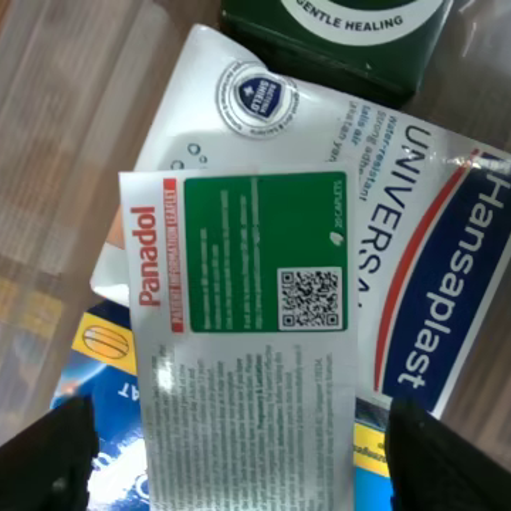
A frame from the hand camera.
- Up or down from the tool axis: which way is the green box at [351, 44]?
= up
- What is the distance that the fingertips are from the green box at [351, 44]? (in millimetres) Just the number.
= 108
